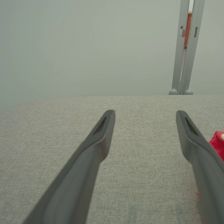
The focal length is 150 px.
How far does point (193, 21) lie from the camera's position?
495 mm

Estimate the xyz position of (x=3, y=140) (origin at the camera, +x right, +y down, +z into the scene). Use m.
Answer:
(-0.186, 0.049, 0.296)

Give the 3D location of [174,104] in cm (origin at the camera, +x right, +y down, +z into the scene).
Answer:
(14.0, -1.6, 32.2)

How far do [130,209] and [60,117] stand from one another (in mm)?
225

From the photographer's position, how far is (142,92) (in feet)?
2.275

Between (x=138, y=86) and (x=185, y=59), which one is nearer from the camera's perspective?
(x=185, y=59)

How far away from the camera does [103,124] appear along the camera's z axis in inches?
3.70

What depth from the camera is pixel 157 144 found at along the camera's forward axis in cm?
22.7

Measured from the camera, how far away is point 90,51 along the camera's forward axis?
62.7 centimetres

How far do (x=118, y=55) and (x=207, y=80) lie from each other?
1.330 feet

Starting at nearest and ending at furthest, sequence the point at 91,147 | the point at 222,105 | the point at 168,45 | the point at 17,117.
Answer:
1. the point at 91,147
2. the point at 222,105
3. the point at 17,117
4. the point at 168,45

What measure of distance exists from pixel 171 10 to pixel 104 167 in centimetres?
56.4

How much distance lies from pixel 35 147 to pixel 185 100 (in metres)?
0.312

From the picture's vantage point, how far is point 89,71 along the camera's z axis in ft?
2.220

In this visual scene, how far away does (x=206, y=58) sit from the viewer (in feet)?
1.818

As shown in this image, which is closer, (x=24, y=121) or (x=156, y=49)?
(x=24, y=121)

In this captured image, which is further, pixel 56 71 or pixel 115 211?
pixel 56 71

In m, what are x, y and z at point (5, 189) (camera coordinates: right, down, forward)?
(-0.130, 0.096, 0.211)

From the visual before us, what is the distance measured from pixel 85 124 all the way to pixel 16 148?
0.112m

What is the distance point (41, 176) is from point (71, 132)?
8.3 cm

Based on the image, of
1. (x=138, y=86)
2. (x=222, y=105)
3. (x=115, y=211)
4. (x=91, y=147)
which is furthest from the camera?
(x=138, y=86)

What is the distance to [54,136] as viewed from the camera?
0.918ft

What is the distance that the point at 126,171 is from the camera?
201 millimetres
